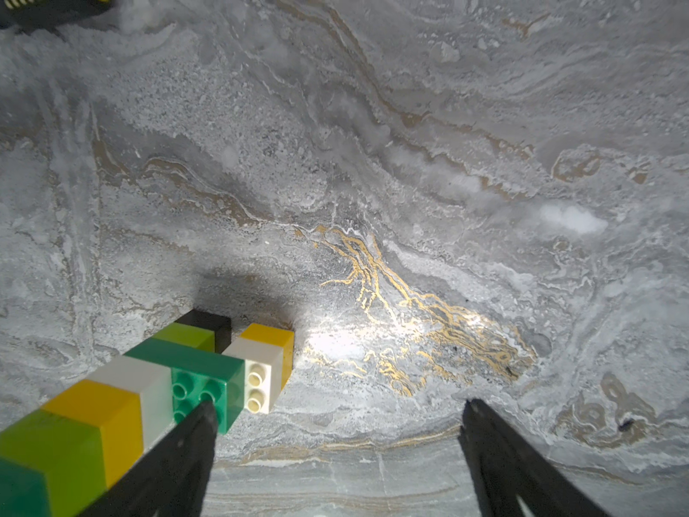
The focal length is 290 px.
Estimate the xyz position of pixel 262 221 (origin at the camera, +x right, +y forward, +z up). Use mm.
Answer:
(-53, 187, 23)

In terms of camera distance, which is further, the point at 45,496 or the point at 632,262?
the point at 632,262

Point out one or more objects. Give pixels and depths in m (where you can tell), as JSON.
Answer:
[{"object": "black-and-yellow screwdriver", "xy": [32, 10]}, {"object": "giraffe", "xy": [121, 402], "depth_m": 0.136}]

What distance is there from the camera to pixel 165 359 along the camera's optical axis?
164 millimetres

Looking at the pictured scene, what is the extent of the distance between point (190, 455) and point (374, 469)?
0.182 m

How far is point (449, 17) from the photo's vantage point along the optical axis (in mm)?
145

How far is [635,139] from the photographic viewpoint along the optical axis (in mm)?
145

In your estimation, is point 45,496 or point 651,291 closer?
point 45,496

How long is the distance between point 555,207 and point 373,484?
21.9 centimetres

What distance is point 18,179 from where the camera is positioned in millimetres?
211

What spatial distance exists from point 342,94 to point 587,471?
0.268 meters

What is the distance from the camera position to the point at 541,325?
6.81 inches

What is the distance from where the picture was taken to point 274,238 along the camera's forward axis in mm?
188

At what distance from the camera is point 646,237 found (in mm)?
154

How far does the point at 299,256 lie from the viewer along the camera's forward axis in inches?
7.42

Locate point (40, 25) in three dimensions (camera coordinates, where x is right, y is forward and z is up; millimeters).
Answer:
(-185, 171, 132)

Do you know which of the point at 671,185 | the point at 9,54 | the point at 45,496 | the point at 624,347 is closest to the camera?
the point at 45,496

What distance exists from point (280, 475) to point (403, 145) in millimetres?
251
